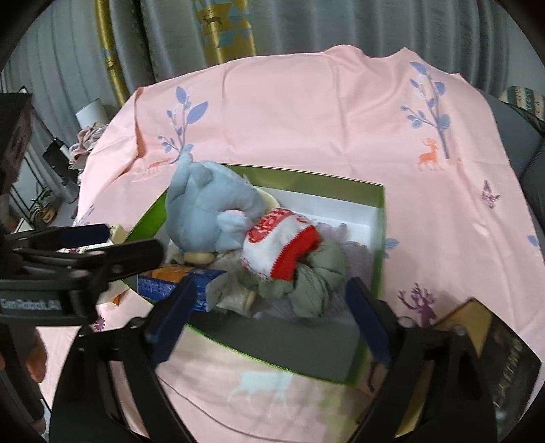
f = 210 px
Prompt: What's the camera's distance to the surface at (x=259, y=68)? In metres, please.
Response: 0.368 m.

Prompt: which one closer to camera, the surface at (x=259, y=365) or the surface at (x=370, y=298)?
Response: The surface at (x=370, y=298).

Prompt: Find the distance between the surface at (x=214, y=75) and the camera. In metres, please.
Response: 0.380 m.

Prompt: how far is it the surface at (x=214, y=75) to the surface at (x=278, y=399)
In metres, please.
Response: 0.573 m.

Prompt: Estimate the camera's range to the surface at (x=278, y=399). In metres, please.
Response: 0.141 m.

